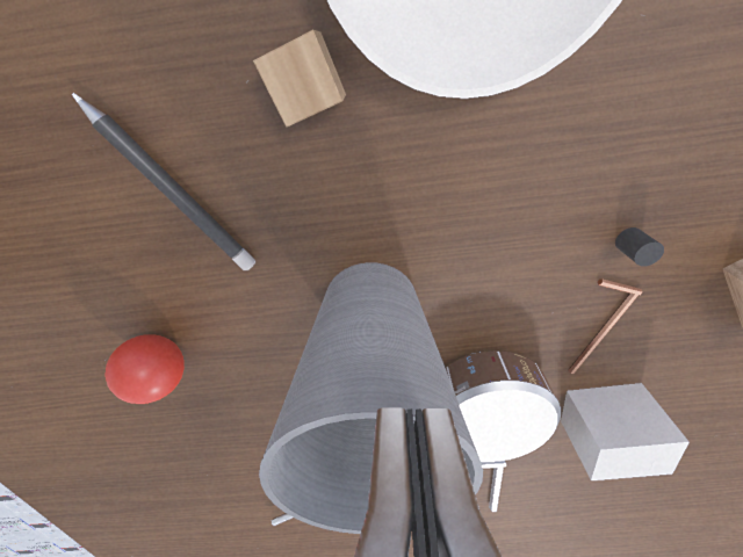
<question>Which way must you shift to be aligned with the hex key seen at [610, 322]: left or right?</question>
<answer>Right.</answer>
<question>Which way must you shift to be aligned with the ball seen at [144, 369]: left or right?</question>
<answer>Left.</answer>
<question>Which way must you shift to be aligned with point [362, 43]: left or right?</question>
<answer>Left.</answer>
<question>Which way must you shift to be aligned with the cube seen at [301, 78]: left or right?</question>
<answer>Left.</answer>
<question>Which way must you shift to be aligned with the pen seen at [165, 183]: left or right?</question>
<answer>Left.</answer>
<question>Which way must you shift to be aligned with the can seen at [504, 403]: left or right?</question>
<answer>Right.</answer>
